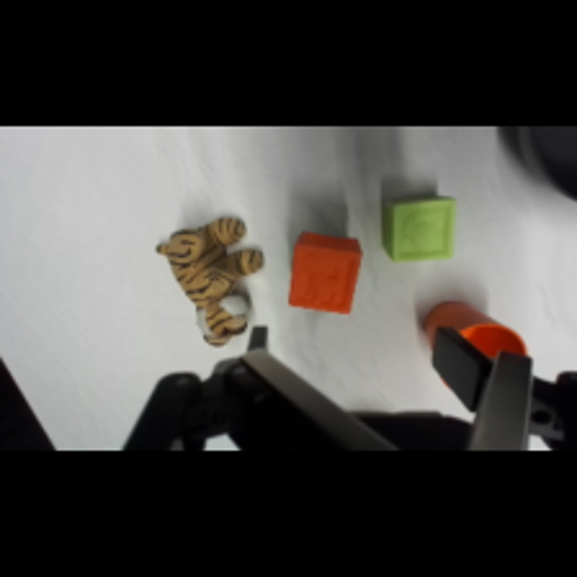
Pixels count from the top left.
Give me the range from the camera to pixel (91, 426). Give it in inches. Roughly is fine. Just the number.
19

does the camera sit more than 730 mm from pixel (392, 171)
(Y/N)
N

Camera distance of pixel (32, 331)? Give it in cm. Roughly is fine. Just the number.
43

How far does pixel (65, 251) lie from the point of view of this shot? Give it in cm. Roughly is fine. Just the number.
38

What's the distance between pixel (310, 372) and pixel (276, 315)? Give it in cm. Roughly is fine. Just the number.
9

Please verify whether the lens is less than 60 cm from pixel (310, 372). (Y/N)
Y

